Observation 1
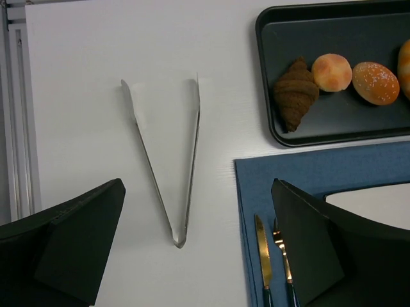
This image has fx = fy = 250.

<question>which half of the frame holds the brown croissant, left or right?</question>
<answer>Right</answer>
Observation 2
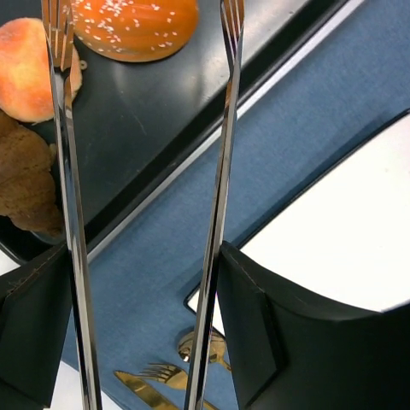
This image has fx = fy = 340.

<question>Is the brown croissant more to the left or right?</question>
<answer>Left</answer>
